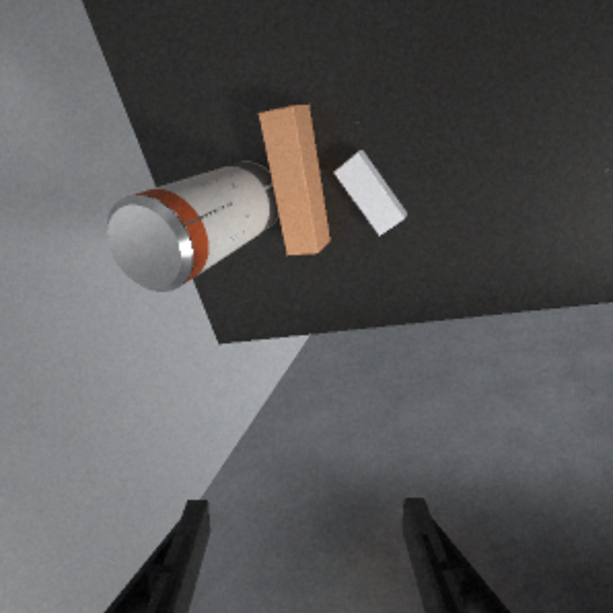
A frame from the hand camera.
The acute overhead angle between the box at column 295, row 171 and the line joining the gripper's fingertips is 80°.
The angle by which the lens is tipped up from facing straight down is 32°.
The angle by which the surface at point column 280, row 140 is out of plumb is 90°.
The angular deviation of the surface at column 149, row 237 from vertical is 90°.
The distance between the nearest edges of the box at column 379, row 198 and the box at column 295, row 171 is 1.5 cm.
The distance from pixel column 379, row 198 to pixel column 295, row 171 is 5.9 cm.
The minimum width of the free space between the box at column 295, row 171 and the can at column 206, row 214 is 0.6 cm.
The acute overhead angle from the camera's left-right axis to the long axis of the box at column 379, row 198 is 50°.
